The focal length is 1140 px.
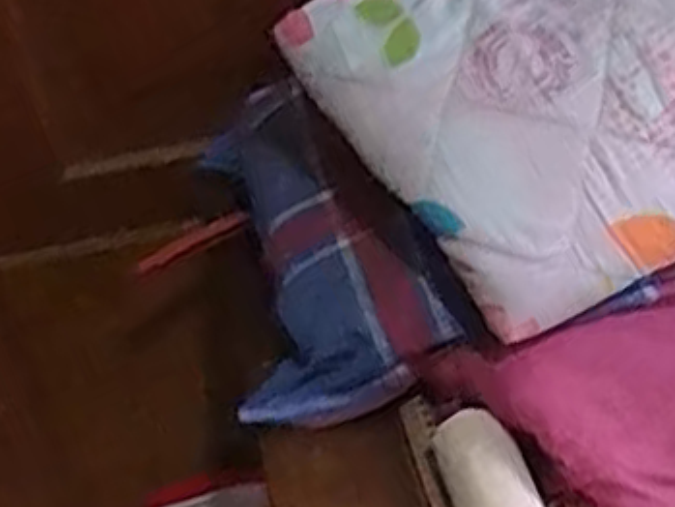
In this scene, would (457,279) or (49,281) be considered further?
(49,281)

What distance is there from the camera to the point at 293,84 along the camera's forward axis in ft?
3.440

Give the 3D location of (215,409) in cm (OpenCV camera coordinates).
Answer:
(-13.8, 17.8, 130.6)

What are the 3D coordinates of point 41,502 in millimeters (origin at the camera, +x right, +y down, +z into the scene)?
(-345, 291, 1351)

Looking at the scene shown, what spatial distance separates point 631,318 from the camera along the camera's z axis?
2.698 ft

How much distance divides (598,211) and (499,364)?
0.134 m

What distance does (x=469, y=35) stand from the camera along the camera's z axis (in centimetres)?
83.0

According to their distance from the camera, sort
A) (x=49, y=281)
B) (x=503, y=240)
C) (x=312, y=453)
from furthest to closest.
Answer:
(x=49, y=281), (x=312, y=453), (x=503, y=240)

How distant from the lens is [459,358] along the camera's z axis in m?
0.847

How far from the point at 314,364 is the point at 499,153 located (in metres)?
0.228

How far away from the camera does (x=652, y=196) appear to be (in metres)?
0.786

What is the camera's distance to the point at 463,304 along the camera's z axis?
2.709 ft

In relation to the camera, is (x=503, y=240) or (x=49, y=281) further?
(x=49, y=281)

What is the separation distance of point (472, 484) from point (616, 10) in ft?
1.173

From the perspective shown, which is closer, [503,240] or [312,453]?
[503,240]

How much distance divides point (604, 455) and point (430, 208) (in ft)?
0.682

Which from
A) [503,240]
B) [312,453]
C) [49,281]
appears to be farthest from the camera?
[49,281]

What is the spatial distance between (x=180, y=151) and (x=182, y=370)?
275 mm

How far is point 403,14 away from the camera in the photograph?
2.759 feet

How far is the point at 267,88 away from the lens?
1.092 meters

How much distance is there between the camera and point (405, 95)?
2.723 feet

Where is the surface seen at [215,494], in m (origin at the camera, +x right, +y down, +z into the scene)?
(-0.144, 0.286, 1.359)

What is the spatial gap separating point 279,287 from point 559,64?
0.952 ft
